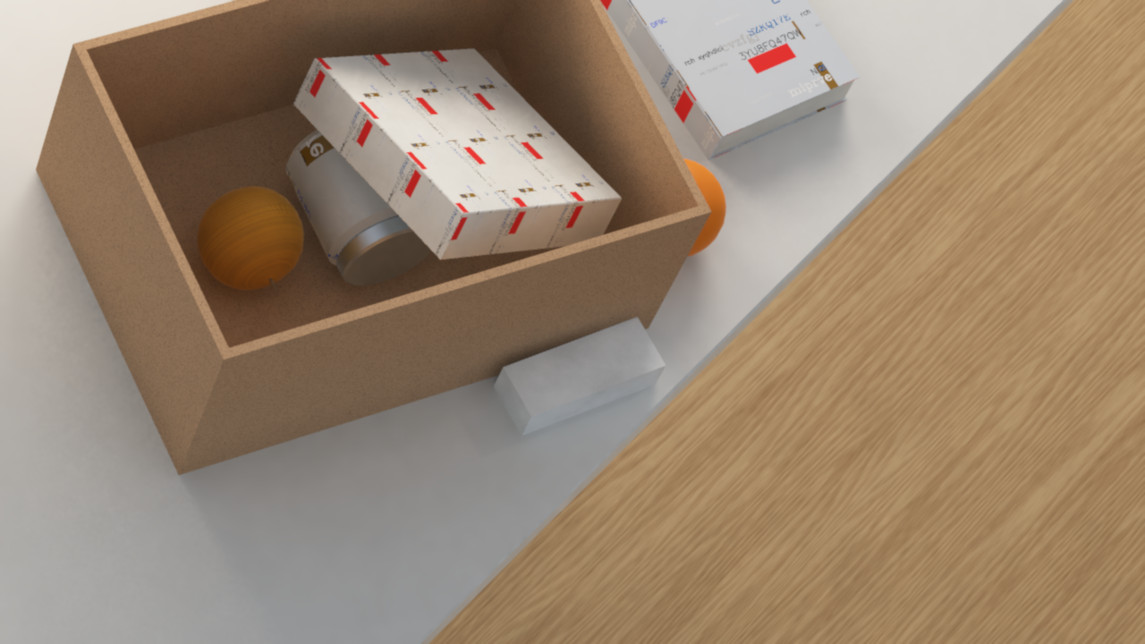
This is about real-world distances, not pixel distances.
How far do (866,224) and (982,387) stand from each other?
0.632 feet

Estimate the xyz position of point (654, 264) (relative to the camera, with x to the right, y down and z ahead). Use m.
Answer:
(0.058, -0.041, 3.327)

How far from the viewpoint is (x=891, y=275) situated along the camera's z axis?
4.358m

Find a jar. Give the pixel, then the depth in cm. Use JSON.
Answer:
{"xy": [351, 216], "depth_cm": 332.8}

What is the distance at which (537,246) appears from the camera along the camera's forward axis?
3.309m

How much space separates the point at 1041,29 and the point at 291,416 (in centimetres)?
75.7

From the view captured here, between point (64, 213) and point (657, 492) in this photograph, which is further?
point (657, 492)

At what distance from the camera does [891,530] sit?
4222 millimetres

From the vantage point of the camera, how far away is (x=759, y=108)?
138.23 inches

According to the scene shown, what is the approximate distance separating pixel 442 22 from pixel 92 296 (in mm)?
336

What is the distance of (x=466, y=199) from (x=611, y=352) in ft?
0.664

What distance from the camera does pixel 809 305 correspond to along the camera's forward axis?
14.168 feet

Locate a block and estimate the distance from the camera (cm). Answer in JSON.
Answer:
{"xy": [579, 376], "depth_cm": 336.2}

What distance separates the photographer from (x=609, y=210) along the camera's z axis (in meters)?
3.338

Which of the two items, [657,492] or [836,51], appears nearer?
[836,51]

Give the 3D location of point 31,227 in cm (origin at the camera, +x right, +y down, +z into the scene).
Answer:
(-38.6, -6.7, 334.3)

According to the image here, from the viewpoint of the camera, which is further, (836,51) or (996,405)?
(996,405)

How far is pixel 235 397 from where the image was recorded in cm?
319.9

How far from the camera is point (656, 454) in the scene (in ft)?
13.777
